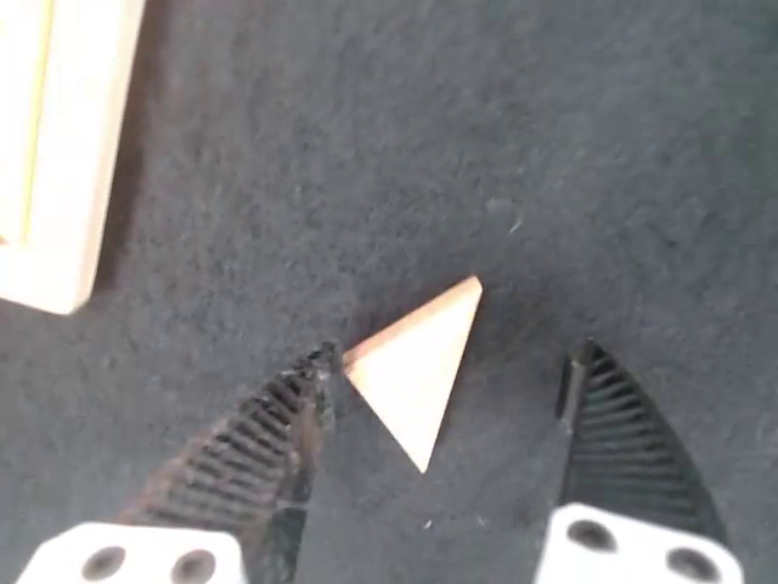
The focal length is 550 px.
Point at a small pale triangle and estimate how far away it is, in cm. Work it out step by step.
Location: (413, 372)
Opposite edges: (356, 345), (456, 377)
Apparent size = √((456 - 356)² + (377 - 345)²) = 105 px
Real size ≈ 2.3 cm
Distance = focal length × real size / apparent size = 550 × 2.3 / 105 = 12.0 cm
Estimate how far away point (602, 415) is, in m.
0.096
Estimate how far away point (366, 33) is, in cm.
10.0
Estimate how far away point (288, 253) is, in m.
0.117
